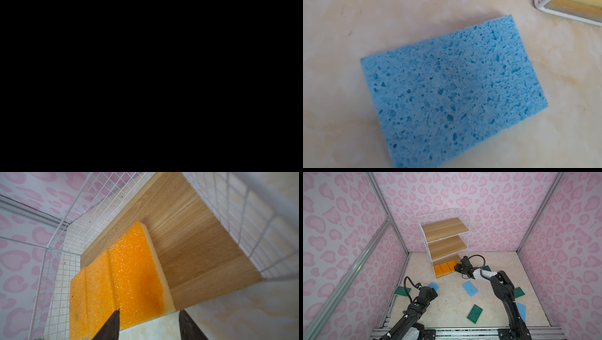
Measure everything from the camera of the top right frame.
Estimate depth: the light blue sponge at (453, 95).
Options: 49.3 centimetres | 89.0 centimetres | 27.3 centimetres | 15.1 centimetres
Answer: 15.1 centimetres
What's the real length of the light blue sponge at (453, 95), longest dimension?
Options: 23.5 centimetres | 11.9 centimetres
Answer: 11.9 centimetres
Width of the light blue sponge at (453, 95) please.
Options: 11.2 centimetres | 7.4 centimetres
Answer: 7.4 centimetres
